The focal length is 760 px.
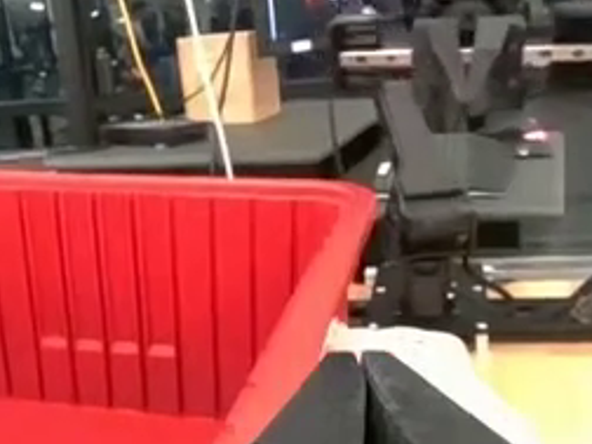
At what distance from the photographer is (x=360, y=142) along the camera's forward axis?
4.106 ft

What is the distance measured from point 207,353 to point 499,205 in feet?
1.769

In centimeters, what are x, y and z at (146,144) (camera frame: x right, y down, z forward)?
(-24.4, -12.5, 124.8)

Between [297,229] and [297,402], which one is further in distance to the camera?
[297,229]

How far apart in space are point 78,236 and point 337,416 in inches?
22.31

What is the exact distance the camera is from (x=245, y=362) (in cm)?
61.0

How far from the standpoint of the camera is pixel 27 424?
62.4 centimetres

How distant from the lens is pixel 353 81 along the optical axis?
54.9 cm

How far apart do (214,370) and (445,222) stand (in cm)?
27.0

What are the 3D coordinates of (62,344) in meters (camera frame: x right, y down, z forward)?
(-0.200, 0.105, 0.642)

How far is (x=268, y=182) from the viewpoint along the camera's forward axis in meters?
0.593

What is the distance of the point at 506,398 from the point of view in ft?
2.161

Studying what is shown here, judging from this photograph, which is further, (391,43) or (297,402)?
(391,43)

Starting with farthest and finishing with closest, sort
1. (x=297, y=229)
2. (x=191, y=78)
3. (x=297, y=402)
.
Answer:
(x=191, y=78)
(x=297, y=229)
(x=297, y=402)

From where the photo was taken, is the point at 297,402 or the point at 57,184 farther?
the point at 57,184

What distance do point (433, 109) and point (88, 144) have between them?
3.017ft

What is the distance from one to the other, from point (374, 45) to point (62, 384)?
1.266 feet

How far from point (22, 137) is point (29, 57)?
1.216 ft

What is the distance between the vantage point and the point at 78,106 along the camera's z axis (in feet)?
4.296

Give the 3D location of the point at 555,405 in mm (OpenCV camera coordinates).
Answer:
(220, 156, 640)

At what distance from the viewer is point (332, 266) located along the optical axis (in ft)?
1.302

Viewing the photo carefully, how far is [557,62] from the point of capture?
0.513 m

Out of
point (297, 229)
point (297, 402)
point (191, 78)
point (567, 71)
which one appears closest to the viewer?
point (297, 402)
